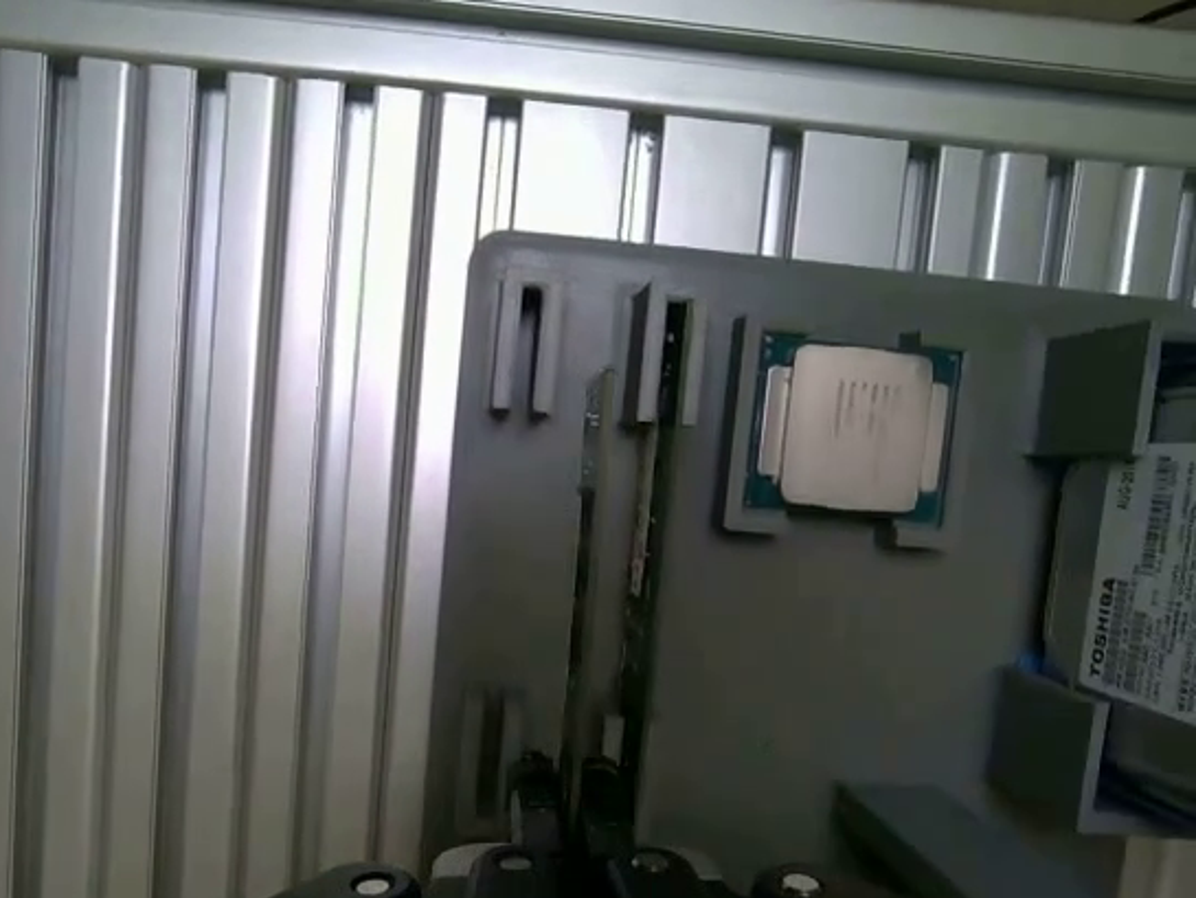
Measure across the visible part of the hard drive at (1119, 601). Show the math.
Actual size ≈ 5.8 cm
Endpoints: (1119, 462), (1119, 701)
Size in the image = 701 - 462 = 239 px
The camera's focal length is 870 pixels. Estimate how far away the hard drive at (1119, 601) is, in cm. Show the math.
Depth = focal length × actual size / size in the image = 870 × 5.8 / 239 = 21.1 cm
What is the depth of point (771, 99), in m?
0.237
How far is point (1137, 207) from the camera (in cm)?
24.4
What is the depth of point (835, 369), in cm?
22.0
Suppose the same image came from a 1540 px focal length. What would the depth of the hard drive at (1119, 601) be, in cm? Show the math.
Depth = focal length × actual size / size in the image = 1540 × 5.8 / 239 = 37.4 cm
